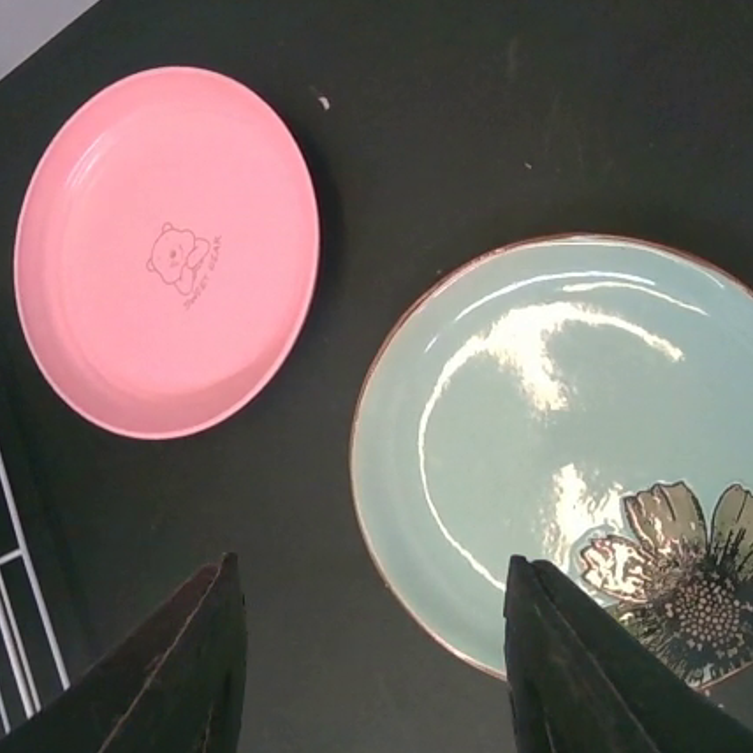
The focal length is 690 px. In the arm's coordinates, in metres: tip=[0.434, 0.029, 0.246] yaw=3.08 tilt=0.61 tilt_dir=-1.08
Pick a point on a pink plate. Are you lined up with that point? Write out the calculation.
Pink plate: at (169, 241)
Going straight down, the gripper lands at: (547, 457)
Gap right in the picture ≈ -0.207 m
Gap up in the picture ≈ 0.117 m
Picture right, in the arm's axes = (cos(yaw), sin(yaw)) = (cos(3.08), sin(3.08)) = (-0.998, 0.062)
Picture up, in the arm's axes = (-sin(yaw), cos(yaw)) = (-0.062, -0.998)
Move = gap right · picture right + gap up · picture up = -0.207 · (-0.998, 0.062) + 0.117 · (-0.062, -0.998) = (0.199, -0.130) m
Goal = tip + move = (0.434, 0.029) + (0.199, -0.130) = (0.633, -0.101) m
Length of the move = √(0.199² + (-0.130)²) = 0.238 m
Lined up (within 0.02 m)? 0.238 ≥ 0.02, so no
